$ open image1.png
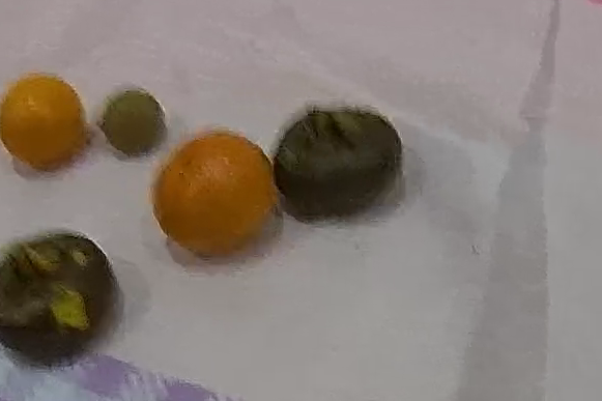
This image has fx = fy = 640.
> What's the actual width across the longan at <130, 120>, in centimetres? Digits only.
2.5
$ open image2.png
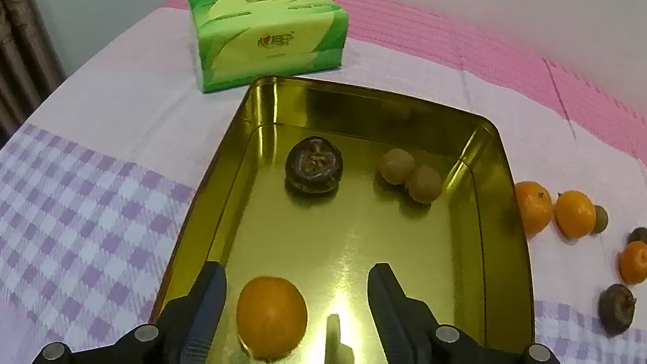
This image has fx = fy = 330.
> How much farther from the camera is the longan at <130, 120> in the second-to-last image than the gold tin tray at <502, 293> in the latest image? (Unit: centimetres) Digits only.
7.8
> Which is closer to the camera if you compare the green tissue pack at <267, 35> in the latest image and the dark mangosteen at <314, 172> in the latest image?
dark mangosteen
